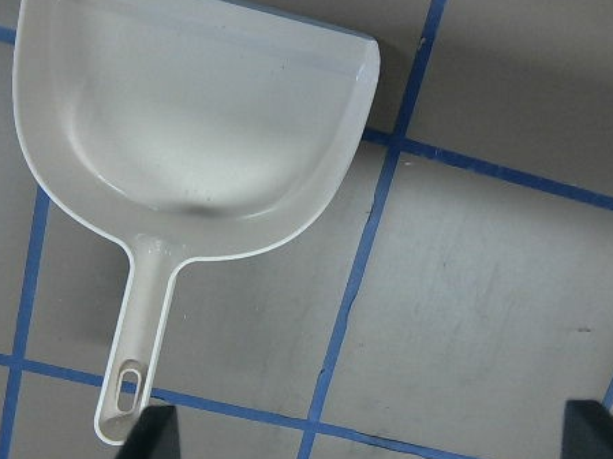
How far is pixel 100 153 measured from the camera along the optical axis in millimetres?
459

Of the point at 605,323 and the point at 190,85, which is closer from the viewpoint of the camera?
the point at 190,85

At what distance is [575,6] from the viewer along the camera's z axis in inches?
17.56

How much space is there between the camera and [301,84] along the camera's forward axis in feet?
1.482

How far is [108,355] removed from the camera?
0.502 metres

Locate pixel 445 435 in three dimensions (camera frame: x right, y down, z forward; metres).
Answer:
(0.117, 0.173, 0.528)

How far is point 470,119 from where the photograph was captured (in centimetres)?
46.4

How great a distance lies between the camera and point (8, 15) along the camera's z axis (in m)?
0.441

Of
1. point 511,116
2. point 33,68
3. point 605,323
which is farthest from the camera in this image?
point 605,323

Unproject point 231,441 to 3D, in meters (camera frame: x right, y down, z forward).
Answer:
(-0.062, 0.176, 0.524)

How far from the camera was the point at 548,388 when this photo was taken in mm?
520

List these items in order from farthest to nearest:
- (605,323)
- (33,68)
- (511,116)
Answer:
(605,323), (511,116), (33,68)

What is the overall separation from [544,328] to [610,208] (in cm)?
10.7

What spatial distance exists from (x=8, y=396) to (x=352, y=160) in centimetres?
32.9

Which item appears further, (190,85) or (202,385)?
(202,385)

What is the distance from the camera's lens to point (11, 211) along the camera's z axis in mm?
473

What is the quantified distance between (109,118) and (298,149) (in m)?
0.133

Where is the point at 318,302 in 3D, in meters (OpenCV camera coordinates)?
(0.010, 0.057, 0.496)

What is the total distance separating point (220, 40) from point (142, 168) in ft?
0.347

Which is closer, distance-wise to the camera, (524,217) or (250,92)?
(250,92)

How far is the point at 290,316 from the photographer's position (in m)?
0.498

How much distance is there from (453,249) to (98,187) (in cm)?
26.8

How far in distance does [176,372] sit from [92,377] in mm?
67
